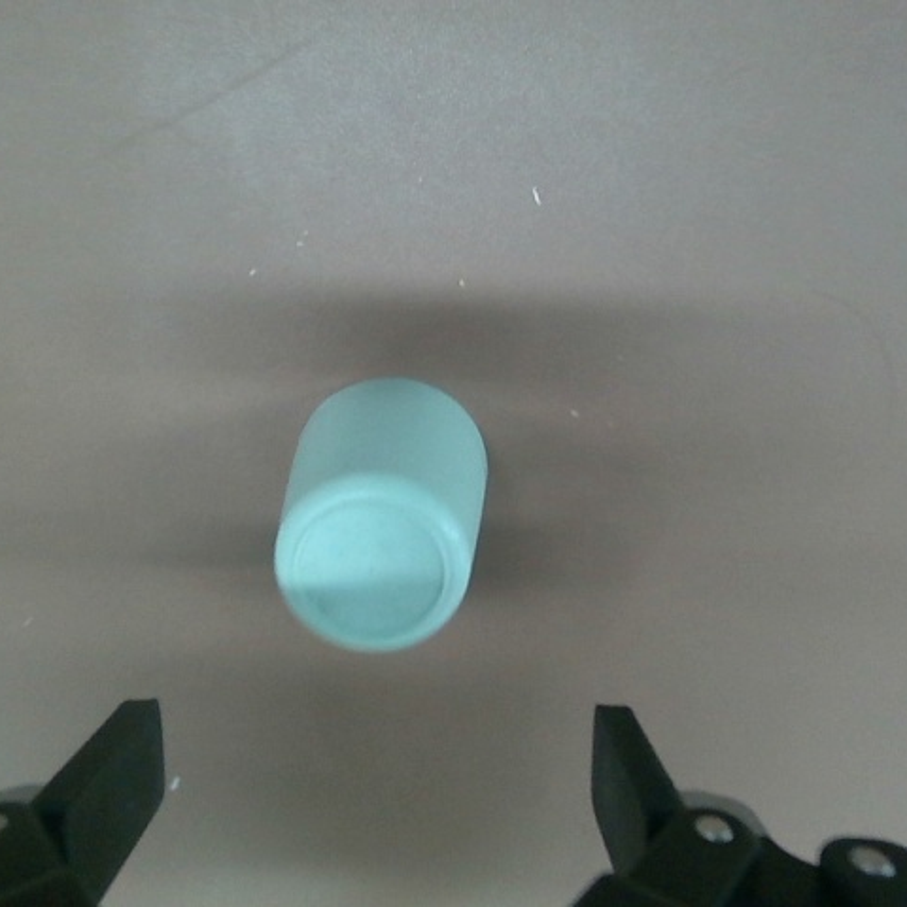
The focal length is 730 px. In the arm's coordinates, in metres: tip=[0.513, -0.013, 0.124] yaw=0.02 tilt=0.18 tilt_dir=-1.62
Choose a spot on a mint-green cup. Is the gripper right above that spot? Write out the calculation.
Mint-green cup: pixel (388, 473)
Spot straight below the gripper: (396, 615)
Gap right in the picture ≈ -0.001 m
Gap up in the picture ≈ 0.039 m
Picture right, in the arm's axes = (cos(yaw), sin(yaw)) = (cos(0.02), sin(0.02)) = (1.000, 0.020)
Picture up, in the arm's axes = (-sin(yaw), cos(yaw)) = (-0.020, 1.000)
Move = gap right · picture right + gap up · picture up = -0.001 · (1.000, 0.020) + 0.039 · (-0.020, 1.000) = (-0.002, 0.039) m
Goal = tip + move = (0.513, -0.013) + (-0.002, 0.039) = (0.511, 0.026) m
Distance to move = √((-0.002)² + 0.039²) = 0.039 m
Lined up (within 0.02 m)? 0.039 ≥ 0.02, so no
